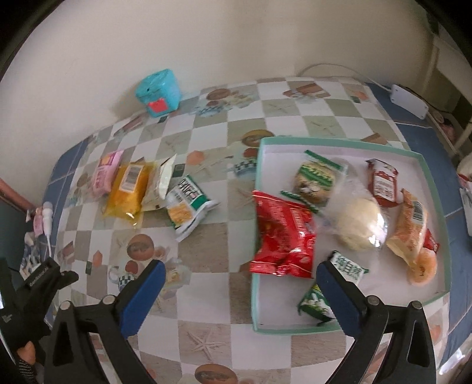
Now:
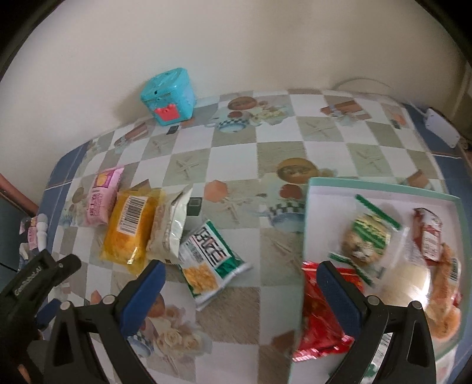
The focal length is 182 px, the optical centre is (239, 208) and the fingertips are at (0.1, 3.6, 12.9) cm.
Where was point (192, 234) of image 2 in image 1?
[176, 185]
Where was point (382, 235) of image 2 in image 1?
[328, 176]
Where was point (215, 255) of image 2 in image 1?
[191, 195]
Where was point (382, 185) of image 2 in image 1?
[328, 140]
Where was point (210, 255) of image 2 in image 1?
[188, 196]
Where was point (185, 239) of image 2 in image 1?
[170, 190]
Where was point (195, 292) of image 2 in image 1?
[177, 226]
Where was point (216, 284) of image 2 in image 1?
[192, 216]
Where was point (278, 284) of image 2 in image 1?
[242, 219]
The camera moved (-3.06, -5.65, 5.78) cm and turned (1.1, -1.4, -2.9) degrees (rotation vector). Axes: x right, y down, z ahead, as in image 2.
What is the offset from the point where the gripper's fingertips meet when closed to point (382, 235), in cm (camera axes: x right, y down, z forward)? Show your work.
Match in image 1: (328, 176)
Lens distortion: too large to triangulate
Depth by eye: about 13.9 cm
Right of the camera: about 14.4 cm
Down from the camera: about 2.7 cm
Offset = (right, down, depth) - fingertips = (14.4, 2.7, 13.9) - (0.1, 3.6, 12.9) = (14.3, -0.9, 1.0) cm
Would the fingertips close on that exact spot? no
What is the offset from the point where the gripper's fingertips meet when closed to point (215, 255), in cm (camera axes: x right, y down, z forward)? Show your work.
Match in image 1: (191, 195)
Lens distortion: small
With the camera's turn undone = (191, 195) rotated by (-1.1, 1.4, 2.9) degrees = (196, 196)
Shift in y = 196 - 255 = -59 px
Pixels from centre = 196 - 208 = -12 px
Depth = (focal length * move down - pixels from centre * move ahead) / shift = (182 * (-5.65) - (-12) * 5.78) / (-59) = (-1028.3 - (-69.36)) / (-59) = -958.94 / (-59) = 16.3 cm
Right of the camera: about -2.2 cm
Down from the camera: about 4.4 cm
Offset = (right, down, depth) - fingertips = (-2.2, 4.4, 16.3) - (0.1, 3.6, 12.9) = (-2.3, 0.8, 3.4) cm
Would the fingertips close on that exact spot? no
